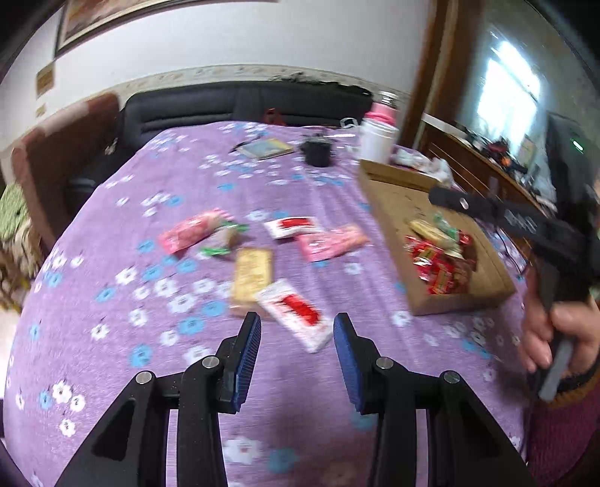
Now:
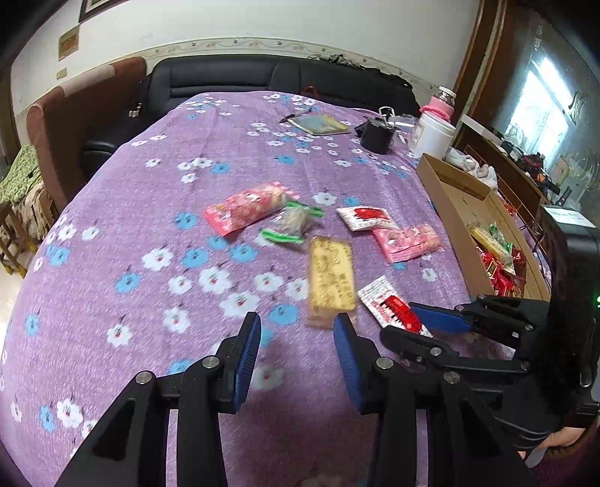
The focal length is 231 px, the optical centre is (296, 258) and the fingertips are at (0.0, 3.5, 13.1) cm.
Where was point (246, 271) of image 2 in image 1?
[188, 279]
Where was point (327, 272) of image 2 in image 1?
[247, 274]
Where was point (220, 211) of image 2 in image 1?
[169, 236]
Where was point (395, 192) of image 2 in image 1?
[326, 200]
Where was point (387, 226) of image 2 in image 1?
[311, 231]
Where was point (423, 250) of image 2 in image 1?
[346, 248]
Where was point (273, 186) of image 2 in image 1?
[210, 212]
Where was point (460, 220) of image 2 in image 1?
[386, 215]
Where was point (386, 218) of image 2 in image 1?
[310, 224]
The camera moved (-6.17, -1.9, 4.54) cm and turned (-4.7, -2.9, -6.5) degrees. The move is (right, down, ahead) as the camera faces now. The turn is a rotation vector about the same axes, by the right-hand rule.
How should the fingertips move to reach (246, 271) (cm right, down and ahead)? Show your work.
In image 1: (188, 279)
Lens distortion: too large to triangulate
Depth by eye ≈ 18.0 cm
Right of the camera = (x − centre x) × depth / focal length = (246 − 296) × 18.0 / 231 = -3.9 cm
Down from the camera = (y − centre y) × depth / focal length = (271 − 258) × 18.0 / 231 = 1.0 cm
Offset = (right, down, depth) − fingertips = (-3.9, 1.0, 18.0) − (0.0, 3.5, 13.1) = (-3.9, -2.5, 4.9) cm
Would the fingertips close on that exact spot? no
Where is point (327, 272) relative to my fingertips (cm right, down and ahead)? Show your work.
In image 1: (247, 274)
Lens distortion: small
Corrected for the turn = (247, 274) rotated by (4.7, 2.9, 6.5) degrees = (259, 250)
Parallax in x = 259 − 327 = -68 px
Pixels from centre = 259 − 296 = -37 px
Depth = (focal length × move right − pixels from centre × move ahead) / parallax = (231 × (-6.17) − (-37) × 4.54) / (-68) = (-1425.27 − (-167.98)) / (-68) = -1257.29 / (-68) = 18.5 cm
Right of the camera = (x − centre x) × depth / focal length = (327 − 296) × 18.5 / 231 = 2.5 cm
Down from the camera = (y − centre y) × depth / focal length = (272 − 258) × 18.5 / 231 = 1.1 cm
Offset = (right, down, depth) − fingertips = (2.5, 1.1, 18.5) − (0.0, 3.5, 13.1) = (2.5, -2.4, 5.4) cm
Would the fingertips close on that exact spot? no
